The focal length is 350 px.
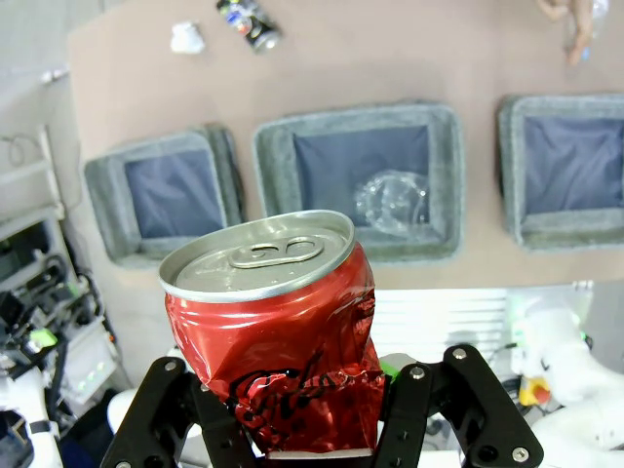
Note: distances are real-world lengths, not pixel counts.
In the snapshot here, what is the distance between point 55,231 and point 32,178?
0.374 m

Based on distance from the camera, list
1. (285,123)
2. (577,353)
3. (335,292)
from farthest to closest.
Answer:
(577,353), (285,123), (335,292)

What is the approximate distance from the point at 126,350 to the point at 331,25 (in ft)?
8.262

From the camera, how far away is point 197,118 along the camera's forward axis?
566 mm

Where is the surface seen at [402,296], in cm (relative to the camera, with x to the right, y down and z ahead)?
(20.8, 11.9, 77.6)

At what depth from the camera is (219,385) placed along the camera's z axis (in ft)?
0.327

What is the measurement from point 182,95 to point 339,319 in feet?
1.896

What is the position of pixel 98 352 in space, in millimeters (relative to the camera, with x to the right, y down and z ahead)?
(-1528, 788, 2183)

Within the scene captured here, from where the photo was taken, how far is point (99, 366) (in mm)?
2183

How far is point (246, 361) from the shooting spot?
98mm

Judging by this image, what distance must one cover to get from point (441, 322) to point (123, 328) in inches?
84.39

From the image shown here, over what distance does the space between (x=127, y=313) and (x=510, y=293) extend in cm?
218.3

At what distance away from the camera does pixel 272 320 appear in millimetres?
97

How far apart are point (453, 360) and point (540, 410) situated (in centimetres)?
93.2

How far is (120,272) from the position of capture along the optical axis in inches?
29.27

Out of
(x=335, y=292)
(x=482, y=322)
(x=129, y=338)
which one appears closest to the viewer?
(x=335, y=292)

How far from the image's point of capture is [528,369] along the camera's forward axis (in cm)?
68.9

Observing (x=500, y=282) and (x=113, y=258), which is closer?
(x=500, y=282)

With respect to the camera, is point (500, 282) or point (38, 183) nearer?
point (500, 282)

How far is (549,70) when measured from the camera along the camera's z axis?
16.24 inches

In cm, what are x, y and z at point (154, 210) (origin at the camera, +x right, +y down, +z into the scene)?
(-30.3, -6.6, 64.9)

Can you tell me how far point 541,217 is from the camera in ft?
1.621
